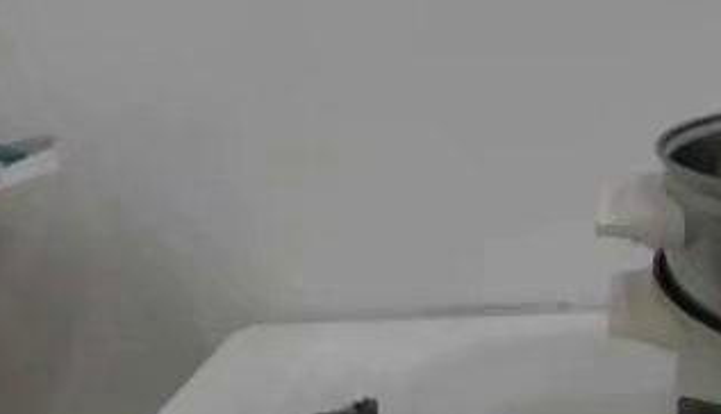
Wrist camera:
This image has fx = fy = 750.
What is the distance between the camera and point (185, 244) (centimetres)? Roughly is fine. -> ~82 centimetres
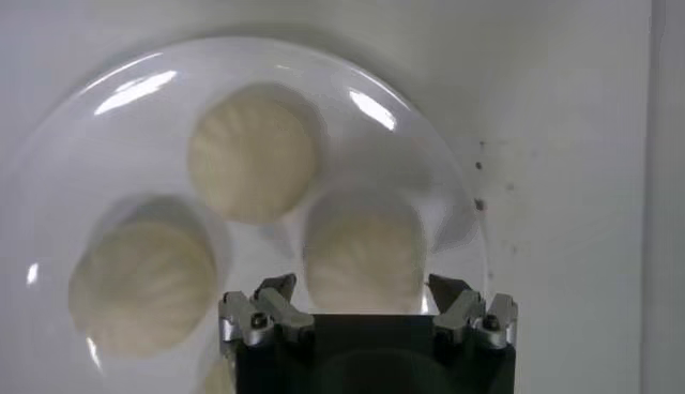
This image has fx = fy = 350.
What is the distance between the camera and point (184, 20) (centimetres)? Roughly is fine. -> ~23 centimetres
